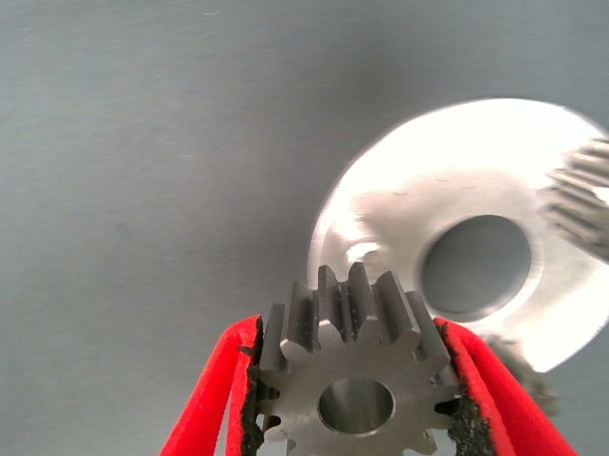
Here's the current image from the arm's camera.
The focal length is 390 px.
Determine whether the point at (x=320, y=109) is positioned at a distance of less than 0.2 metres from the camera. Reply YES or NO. YES
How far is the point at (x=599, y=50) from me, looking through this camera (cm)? Roughly 14.3 centimetres.
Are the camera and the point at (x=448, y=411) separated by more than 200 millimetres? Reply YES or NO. NO
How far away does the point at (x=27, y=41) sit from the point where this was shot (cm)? The camera is 13.4 centimetres from the point at (x=27, y=41).
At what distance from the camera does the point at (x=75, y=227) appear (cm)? It's 15.9 centimetres away.
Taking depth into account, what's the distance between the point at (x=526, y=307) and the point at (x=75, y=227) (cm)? Around 20.0 centimetres, point to point.
